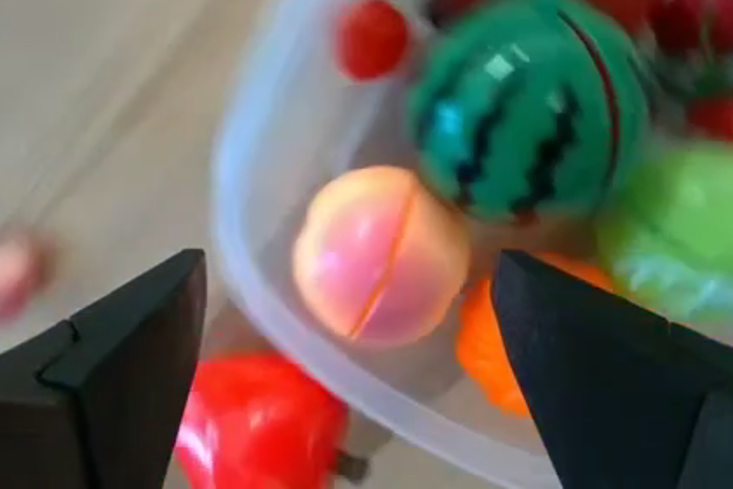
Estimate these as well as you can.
[request] Which object has less sideways clearance from the picture's right border, the striped watermelon or the cherry tomato near x=373, y=33?
[reply] the striped watermelon
[request] Does a tool sliding straight from the striped watermelon to the cherry tomato near x=373, y=33 move toward the image's left edge?
[reply] yes
